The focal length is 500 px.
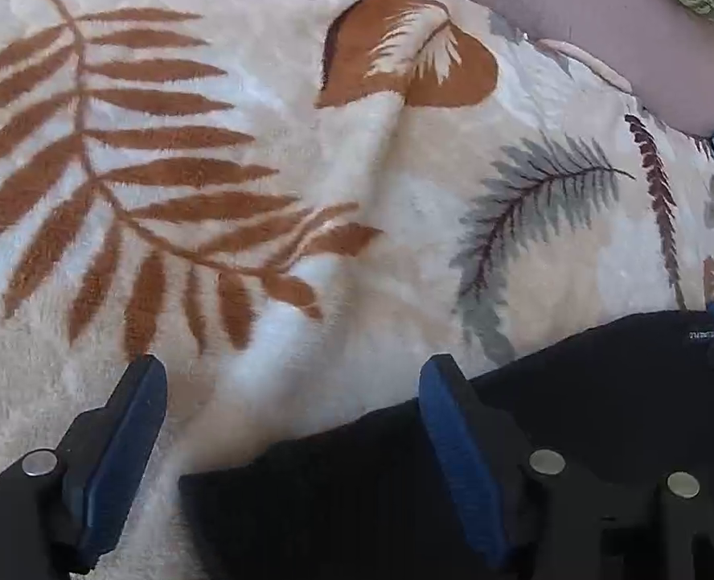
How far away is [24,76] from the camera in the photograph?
132mm

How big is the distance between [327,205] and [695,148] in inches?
25.44

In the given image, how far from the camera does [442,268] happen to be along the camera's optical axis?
20.5 cm

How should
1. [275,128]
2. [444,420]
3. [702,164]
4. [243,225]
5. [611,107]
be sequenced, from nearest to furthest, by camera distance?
[444,420] < [243,225] < [275,128] < [611,107] < [702,164]

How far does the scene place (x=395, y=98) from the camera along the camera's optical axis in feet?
0.703

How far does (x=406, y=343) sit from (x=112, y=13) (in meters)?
0.176

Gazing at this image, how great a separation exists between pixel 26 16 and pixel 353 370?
182 mm

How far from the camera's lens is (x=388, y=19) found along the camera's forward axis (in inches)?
10.23

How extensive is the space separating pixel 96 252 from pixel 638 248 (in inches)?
13.23

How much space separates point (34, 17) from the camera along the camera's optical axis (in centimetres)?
14.0

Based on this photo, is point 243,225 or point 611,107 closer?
point 243,225

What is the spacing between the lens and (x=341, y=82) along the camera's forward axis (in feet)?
0.710

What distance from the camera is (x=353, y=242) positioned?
0.560 ft

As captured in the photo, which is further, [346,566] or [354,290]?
[354,290]

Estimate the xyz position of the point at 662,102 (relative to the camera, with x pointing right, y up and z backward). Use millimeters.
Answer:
(398, 220, -509)

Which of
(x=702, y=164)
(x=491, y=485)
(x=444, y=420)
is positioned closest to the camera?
(x=491, y=485)

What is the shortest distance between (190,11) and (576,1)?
37.5 centimetres

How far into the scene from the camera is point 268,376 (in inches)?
5.29

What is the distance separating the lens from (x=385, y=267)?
188 mm

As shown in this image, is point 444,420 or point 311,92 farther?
point 311,92

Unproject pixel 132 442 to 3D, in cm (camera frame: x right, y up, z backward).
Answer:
(-4.3, -3.1, -8.6)

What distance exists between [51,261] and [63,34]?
0.314 ft

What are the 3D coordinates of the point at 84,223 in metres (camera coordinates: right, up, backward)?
(-0.081, 0.019, -0.131)
